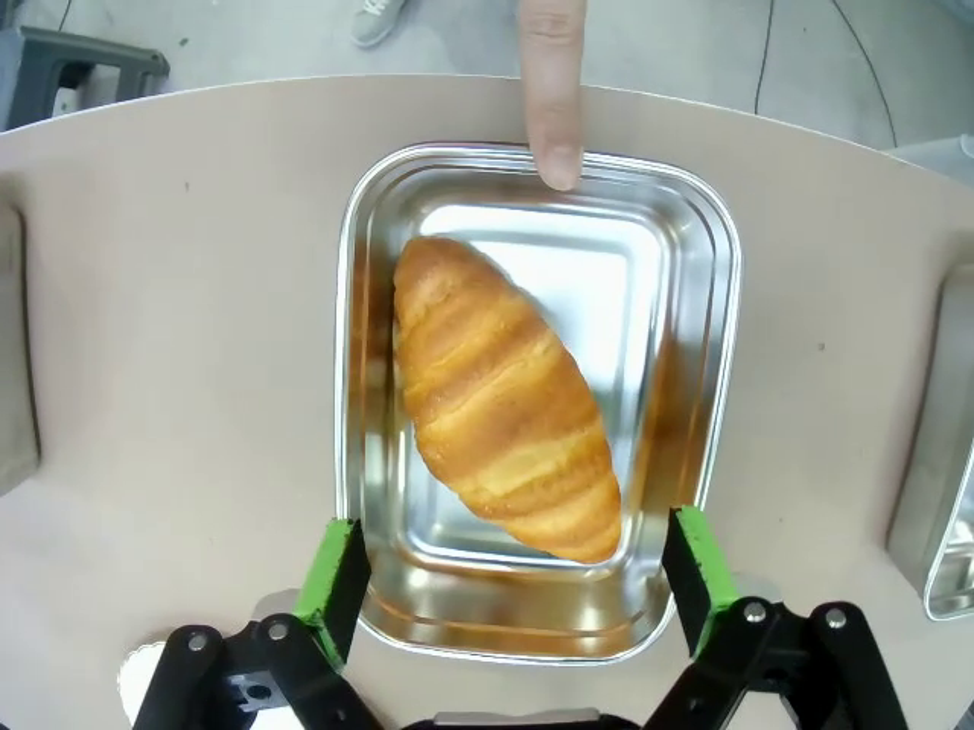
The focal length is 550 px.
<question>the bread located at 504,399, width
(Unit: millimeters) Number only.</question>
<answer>66</answer>
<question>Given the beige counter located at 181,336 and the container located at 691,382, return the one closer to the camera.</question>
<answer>container</answer>
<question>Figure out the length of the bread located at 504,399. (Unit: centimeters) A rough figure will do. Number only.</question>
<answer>14</answer>
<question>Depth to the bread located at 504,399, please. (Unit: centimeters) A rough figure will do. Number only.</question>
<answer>18</answer>
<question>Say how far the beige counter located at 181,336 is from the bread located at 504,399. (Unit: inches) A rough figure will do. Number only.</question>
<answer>6</answer>
